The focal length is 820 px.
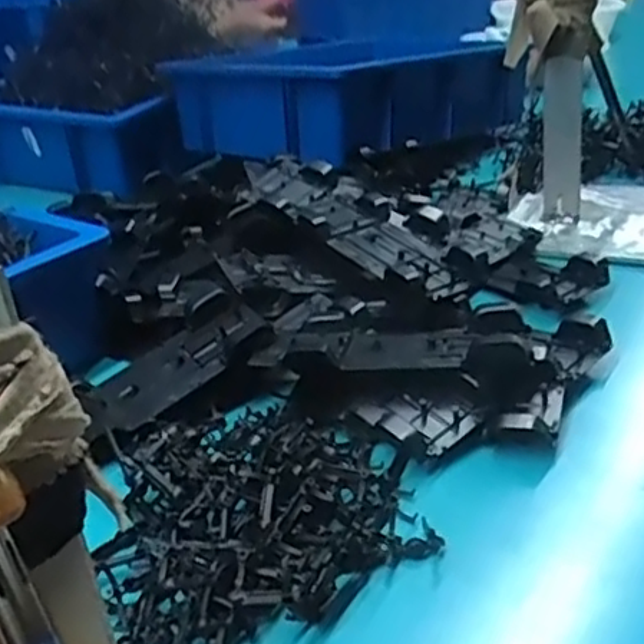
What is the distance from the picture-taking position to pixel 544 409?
21.38 inches

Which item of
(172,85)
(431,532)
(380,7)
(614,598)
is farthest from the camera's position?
(380,7)

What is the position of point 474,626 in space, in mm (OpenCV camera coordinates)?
(78, 155, 409)

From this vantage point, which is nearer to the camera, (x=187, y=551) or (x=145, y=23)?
(x=187, y=551)

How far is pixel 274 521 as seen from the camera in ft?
1.425

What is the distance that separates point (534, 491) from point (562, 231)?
0.392 meters

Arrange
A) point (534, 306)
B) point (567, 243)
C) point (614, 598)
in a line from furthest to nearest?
point (567, 243) > point (534, 306) > point (614, 598)

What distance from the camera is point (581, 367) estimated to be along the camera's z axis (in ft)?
1.938

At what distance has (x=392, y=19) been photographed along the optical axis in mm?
1389

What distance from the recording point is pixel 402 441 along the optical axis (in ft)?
1.667

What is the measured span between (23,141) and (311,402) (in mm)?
648

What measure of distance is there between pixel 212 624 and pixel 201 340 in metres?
0.261

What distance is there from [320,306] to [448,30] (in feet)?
3.240

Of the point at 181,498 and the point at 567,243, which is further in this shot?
the point at 567,243

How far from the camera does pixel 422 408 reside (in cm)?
54.2

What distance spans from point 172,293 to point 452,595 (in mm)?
353

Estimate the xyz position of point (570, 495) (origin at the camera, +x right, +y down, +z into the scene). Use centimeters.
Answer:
(15.0, 10.5, 48.9)

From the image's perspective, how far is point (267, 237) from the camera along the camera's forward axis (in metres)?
0.716

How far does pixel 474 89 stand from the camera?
40.00 inches

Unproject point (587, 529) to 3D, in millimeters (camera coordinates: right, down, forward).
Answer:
(152, 119, 463)

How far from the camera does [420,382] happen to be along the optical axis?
1.806 ft

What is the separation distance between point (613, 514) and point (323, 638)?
18.7 centimetres

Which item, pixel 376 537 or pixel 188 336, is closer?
pixel 376 537
